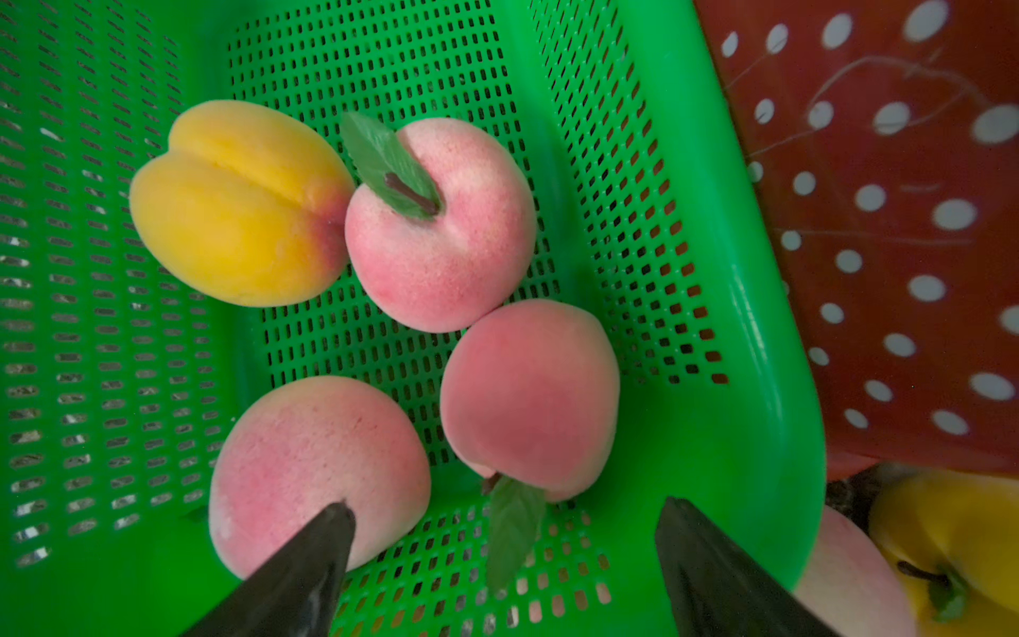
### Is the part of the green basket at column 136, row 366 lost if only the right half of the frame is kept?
Yes.

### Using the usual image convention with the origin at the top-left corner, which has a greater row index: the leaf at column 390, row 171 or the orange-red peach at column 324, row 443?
The orange-red peach.

